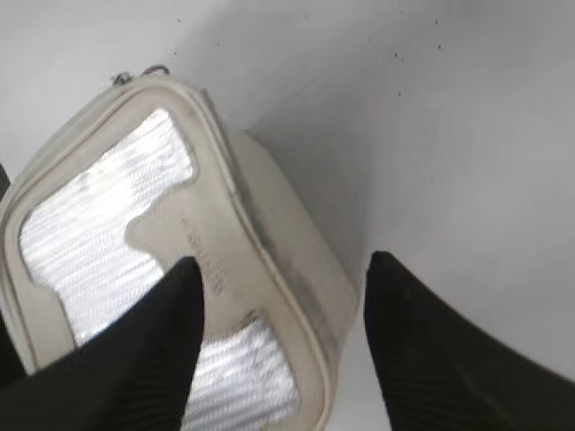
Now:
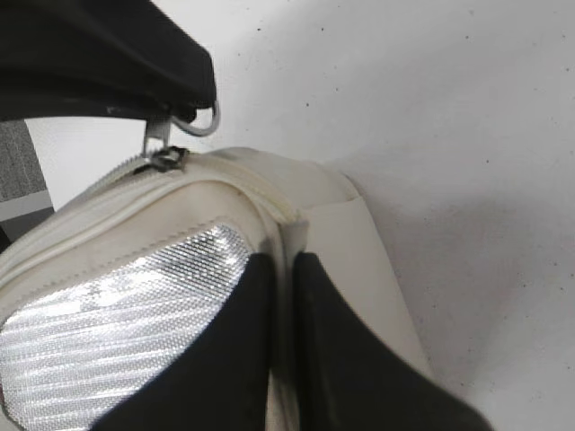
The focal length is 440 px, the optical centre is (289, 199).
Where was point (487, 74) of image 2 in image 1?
[328, 46]
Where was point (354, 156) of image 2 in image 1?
[260, 115]
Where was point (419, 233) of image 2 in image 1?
[311, 153]
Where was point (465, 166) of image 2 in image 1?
[329, 104]
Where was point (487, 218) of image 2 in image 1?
[349, 132]
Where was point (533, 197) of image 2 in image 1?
[371, 112]
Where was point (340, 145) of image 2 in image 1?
[250, 110]
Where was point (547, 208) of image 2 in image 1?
[381, 116]
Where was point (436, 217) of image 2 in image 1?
[319, 140]
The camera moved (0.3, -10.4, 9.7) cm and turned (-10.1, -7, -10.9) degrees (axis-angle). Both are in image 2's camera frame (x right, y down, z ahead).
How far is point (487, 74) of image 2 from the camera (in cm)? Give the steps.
Same point in image 1: (328, 46)
Lens distortion: small
With the camera's turn undone = (328, 46) rotated by (10.1, 7, 10.9) degrees = (428, -35)
Disparity in y = -35 - 74 = -109 px
Pixels from centre = -35 - 199 = -234 px
Depth = (focal length * move down - pixels from centre * move ahead) / disparity = (440 * (-10.4) - (-234) * 9.7) / (-109) = (-4576 - (-2269.8)) / (-109) = -2306.2 / (-109) = 21.2 cm
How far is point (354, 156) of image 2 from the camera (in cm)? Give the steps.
Same point in image 1: (260, 115)
Lens distortion: small
With the camera's turn undone = (260, 115) rotated by (10.1, 7, 10.9) degrees = (338, 32)
Disparity in y = 32 - 156 = -124 px
Pixels from centre = 32 - 199 = -167 px
Depth = (focal length * move down - pixels from centre * move ahead) / disparity = (440 * (-10.4) - (-167) * 9.7) / (-124) = (-4576 - (-1619.9)) / (-124) = -2956.1 / (-124) = 23.8 cm
